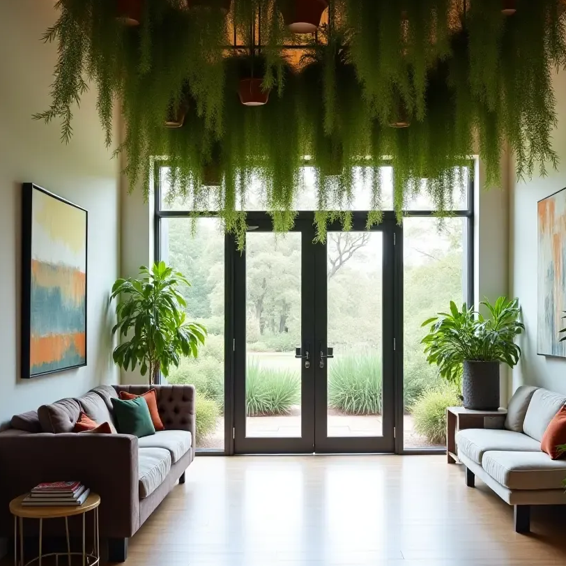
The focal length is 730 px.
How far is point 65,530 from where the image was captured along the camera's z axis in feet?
14.0

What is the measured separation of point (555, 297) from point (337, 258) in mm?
2336

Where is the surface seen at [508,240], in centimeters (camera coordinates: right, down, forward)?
(225, -42, 719)

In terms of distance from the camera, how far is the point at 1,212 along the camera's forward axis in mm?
4412

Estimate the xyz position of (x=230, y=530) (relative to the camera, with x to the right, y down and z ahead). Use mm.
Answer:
(-344, 1623, 4862)

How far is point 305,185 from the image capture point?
307 cm

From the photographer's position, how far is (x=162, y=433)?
238 inches

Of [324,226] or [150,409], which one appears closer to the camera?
[324,226]

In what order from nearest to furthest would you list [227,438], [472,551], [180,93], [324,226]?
[180,93]
[324,226]
[472,551]
[227,438]

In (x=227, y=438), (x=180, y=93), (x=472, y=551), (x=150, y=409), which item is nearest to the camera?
(x=180, y=93)

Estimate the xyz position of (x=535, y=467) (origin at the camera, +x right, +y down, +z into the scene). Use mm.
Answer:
(1630, 1189, 4687)

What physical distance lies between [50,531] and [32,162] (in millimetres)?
2319

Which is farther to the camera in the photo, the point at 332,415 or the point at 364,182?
the point at 332,415

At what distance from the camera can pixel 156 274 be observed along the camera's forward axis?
6.98 m

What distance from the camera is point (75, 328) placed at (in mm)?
5704

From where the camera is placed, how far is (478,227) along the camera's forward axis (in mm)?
7244

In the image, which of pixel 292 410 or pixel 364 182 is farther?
pixel 292 410

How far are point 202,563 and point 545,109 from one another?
3.12m

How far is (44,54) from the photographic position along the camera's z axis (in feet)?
16.7

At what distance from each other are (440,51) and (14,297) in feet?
10.7

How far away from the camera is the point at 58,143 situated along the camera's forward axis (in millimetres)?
5344

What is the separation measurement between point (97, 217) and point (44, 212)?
4.80ft

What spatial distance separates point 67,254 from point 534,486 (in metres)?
3.66
